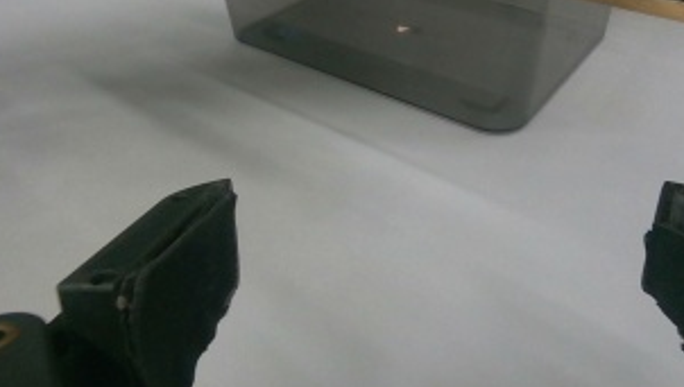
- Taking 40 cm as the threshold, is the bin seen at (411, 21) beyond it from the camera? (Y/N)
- N
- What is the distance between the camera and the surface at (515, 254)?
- about 19 cm
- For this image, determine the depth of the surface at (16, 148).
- about 28 cm
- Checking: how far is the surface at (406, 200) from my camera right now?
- about 22 cm
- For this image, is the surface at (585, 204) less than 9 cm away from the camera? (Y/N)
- N
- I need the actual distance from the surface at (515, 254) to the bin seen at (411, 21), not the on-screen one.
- about 13 cm
